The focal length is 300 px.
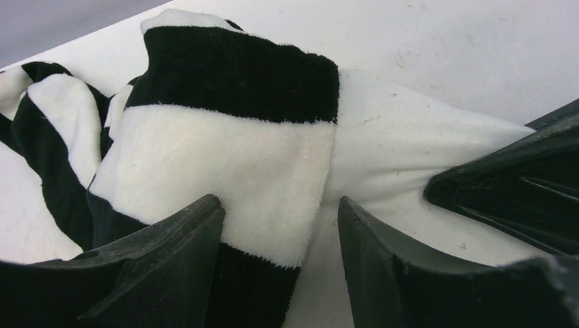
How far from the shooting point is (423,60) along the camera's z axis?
1.246ft

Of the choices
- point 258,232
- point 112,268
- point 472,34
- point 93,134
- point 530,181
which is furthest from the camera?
point 472,34

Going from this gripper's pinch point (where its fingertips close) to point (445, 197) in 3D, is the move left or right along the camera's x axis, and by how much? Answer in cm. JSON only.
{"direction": "right", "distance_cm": 7.9}

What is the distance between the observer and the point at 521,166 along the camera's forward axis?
116 millimetres

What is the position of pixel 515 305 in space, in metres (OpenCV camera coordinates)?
(0.027, 0.016, 0.035)

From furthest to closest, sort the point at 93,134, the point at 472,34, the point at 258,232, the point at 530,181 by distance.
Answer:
the point at 472,34
the point at 93,134
the point at 258,232
the point at 530,181

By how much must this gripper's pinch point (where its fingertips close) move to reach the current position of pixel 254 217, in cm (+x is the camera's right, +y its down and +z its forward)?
(-1.2, 0.8, 0.1)

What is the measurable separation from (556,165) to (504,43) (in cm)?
36.6

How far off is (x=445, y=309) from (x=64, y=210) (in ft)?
1.189

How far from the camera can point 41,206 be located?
346 mm

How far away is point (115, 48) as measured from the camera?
0.402m

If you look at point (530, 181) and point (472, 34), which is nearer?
point (530, 181)

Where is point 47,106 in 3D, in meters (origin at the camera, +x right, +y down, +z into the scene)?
(-0.268, -0.069, 0.325)

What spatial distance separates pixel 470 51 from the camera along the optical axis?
0.381 m

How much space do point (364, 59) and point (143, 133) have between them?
1.014 feet

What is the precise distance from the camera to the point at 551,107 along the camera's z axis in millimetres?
355

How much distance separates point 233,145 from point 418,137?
93 millimetres

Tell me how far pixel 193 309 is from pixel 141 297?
1.63 inches

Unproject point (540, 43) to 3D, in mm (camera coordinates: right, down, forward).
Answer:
(329, -162, 381)

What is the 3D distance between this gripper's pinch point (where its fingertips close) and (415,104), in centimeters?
8.6

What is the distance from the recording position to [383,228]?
9.9 centimetres

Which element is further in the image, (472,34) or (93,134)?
(472,34)

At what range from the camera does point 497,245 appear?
145mm

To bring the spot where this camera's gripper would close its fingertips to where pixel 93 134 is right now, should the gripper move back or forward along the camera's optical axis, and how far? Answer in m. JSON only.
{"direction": "forward", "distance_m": 0.158}

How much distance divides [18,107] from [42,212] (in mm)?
124

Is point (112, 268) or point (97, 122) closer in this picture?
point (112, 268)

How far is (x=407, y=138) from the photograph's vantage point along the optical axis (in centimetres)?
14.7
